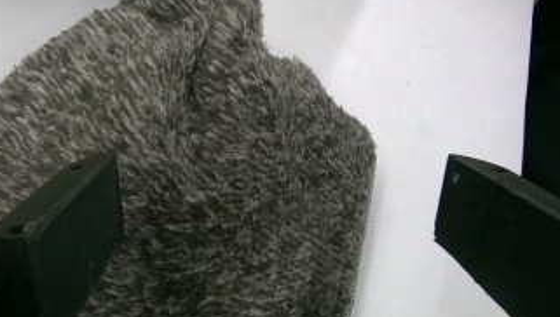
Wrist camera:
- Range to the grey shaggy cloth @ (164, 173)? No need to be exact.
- It's about 0.10 m away.
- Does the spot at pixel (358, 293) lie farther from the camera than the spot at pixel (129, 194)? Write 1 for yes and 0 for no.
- 1
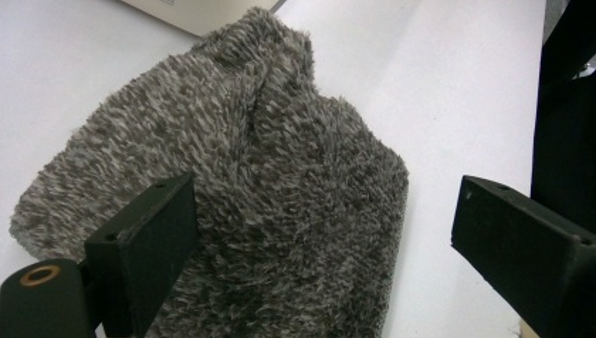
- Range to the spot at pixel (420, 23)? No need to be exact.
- It's about 0.24 m away.
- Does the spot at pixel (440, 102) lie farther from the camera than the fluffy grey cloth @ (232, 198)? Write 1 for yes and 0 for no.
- 1
